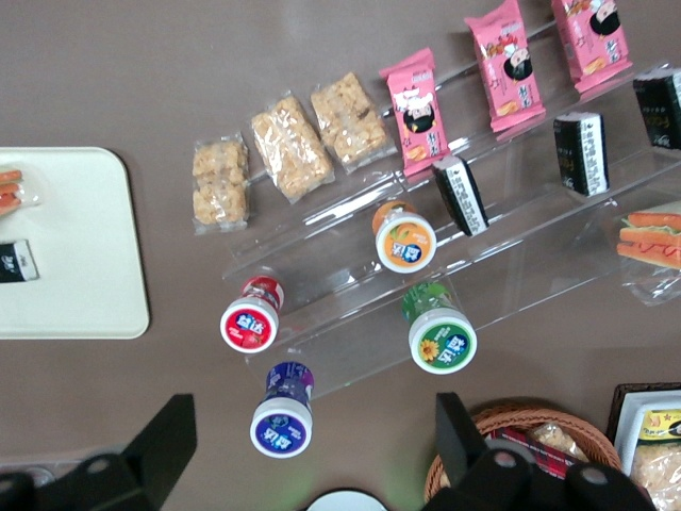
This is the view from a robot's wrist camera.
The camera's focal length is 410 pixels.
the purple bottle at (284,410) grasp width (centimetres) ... 5.0
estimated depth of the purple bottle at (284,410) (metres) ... 0.357
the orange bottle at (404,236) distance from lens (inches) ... 14.6
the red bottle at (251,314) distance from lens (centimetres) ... 39.4
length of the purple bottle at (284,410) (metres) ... 0.092
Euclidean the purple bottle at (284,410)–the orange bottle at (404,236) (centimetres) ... 18.6
